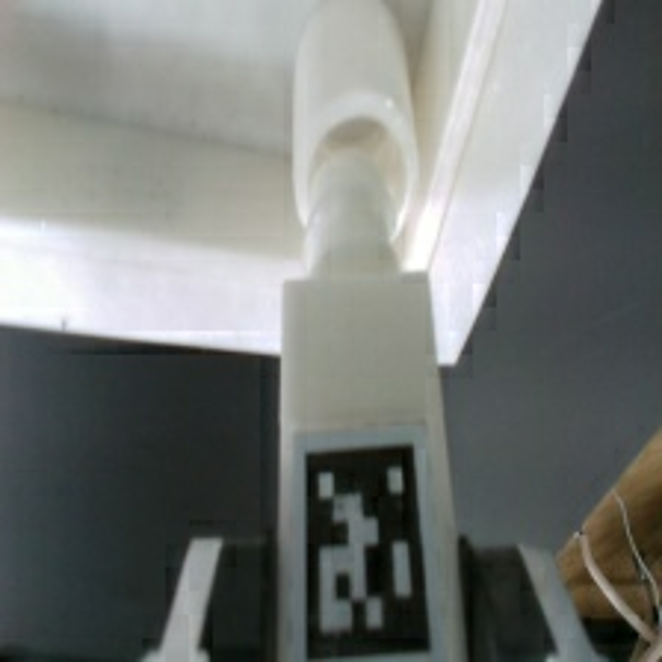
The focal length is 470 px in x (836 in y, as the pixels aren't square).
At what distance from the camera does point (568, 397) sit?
23.1 centimetres

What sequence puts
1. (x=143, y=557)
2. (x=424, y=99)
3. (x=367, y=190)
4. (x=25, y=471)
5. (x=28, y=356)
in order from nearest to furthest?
(x=367, y=190) < (x=424, y=99) < (x=28, y=356) < (x=25, y=471) < (x=143, y=557)

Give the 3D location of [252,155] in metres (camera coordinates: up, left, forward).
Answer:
(0.030, 0.026, 0.145)

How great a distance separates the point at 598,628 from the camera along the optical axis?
7.669ft

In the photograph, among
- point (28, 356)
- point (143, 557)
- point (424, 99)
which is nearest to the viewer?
point (424, 99)

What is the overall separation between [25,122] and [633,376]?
25.5cm

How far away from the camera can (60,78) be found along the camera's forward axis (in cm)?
13.3

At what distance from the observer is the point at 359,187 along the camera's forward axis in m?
0.101

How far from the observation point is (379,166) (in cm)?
11.5

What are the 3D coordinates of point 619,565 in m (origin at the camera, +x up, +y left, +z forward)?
(-0.625, -1.309, 2.163)

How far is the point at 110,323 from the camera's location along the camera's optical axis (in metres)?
0.141

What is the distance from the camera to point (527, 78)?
0.111 m

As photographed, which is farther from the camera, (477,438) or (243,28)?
(477,438)

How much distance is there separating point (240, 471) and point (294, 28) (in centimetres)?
15.3

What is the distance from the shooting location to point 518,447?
0.252m

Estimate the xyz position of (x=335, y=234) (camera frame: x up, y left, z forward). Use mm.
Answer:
(10, 0, 93)

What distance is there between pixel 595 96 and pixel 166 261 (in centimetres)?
13.6

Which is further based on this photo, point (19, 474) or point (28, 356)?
point (19, 474)

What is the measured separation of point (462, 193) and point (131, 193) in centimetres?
9.2

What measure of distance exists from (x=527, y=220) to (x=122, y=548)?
24.7 cm

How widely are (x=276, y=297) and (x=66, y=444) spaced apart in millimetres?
146

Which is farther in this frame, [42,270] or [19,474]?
[19,474]

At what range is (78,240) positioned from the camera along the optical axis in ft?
0.421
